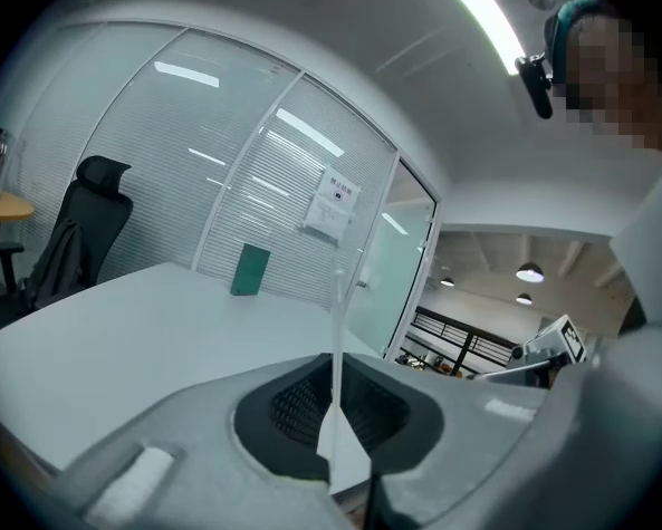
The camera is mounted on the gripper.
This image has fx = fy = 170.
Q: Which has more distance from the camera: the card @ (250,271) or the spot at (487,252)? Answer in a sentence.
A: The spot at (487,252) is deeper.
Q: distance from camera to the spot at (305,180), in mm? Answer in a sentence.
A: The camera is 1108 mm from the spot at (305,180).
Q: What's the distance between the spot at (315,271) and the card @ (250,271), in mm? Tell me briefly.
A: Somewhere around 510 mm.
Q: The spot at (403,204) — depth, in mm? Tell me briefly.
A: Looks like 1820 mm.
